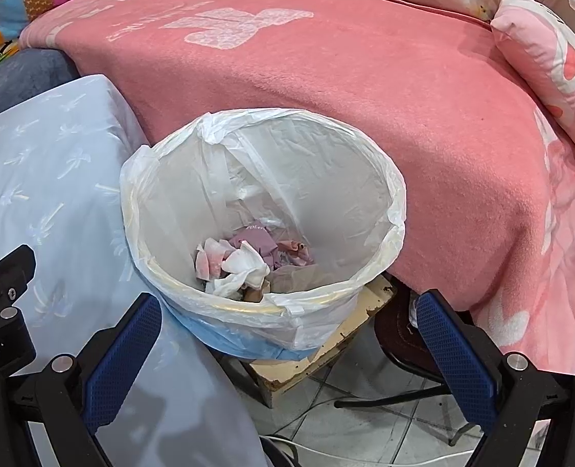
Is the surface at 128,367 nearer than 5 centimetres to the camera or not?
No
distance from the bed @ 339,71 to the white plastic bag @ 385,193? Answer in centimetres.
19.2 centimetres
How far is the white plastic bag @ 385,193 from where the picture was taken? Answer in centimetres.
29.0 centimetres
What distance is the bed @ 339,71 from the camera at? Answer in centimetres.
37.0 centimetres
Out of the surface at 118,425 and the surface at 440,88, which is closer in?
The surface at 118,425
